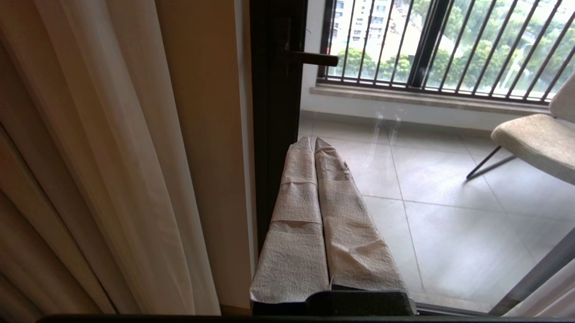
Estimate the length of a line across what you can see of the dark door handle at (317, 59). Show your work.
Real size ≈ 8.9 cm
Opposite edges: (288, 56), (337, 61)
Size in pixels = √((337 - 288)² + (61 - 56)²) = 49 px
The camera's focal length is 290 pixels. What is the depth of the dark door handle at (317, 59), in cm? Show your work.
Distance from the camera = focal length · real size / size in pixels = 290 · 8.9 / 49 = 52.7 cm
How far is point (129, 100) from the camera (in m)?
0.465
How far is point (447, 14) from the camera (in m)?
1.760
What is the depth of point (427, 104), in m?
1.979
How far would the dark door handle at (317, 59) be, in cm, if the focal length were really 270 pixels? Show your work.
Distance from the camera = focal length · real size / size in pixels = 270 · 8.9 / 49 = 49.0 cm
